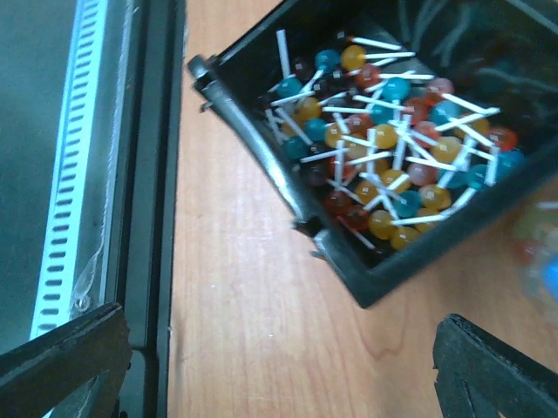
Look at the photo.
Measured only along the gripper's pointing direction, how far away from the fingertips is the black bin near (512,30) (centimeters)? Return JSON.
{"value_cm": 8.7}

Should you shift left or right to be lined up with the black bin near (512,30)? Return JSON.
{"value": "right"}

